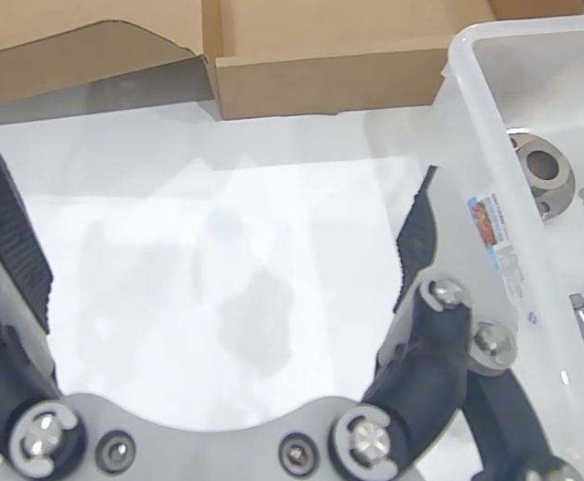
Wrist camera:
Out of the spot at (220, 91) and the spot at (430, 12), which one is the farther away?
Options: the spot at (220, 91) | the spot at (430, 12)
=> the spot at (430, 12)
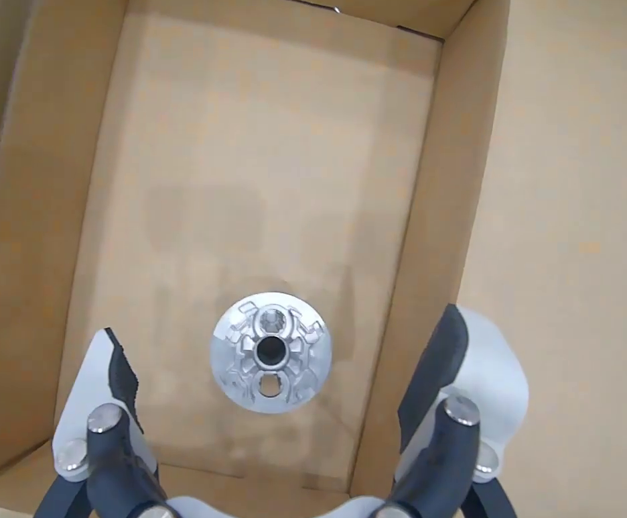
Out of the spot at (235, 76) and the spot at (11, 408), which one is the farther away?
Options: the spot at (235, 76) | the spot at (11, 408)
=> the spot at (235, 76)
